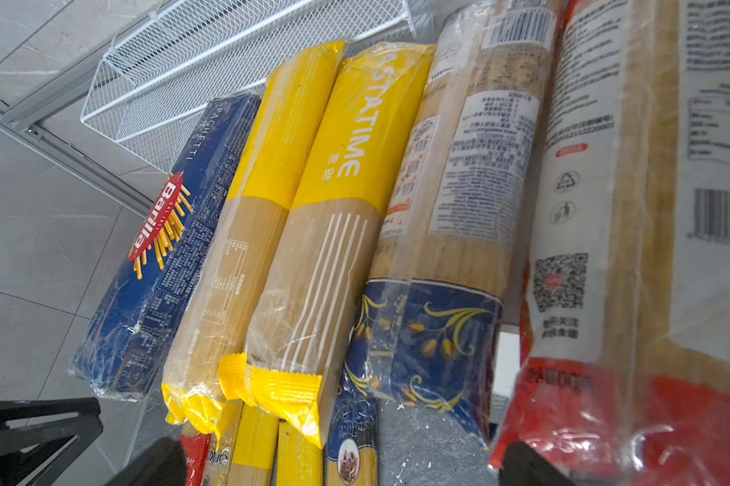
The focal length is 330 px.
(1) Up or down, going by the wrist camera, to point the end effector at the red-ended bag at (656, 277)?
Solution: up
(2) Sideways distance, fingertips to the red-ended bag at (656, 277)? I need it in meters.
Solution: right by 0.111
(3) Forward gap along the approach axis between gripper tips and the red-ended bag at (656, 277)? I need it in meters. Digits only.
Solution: 0.038
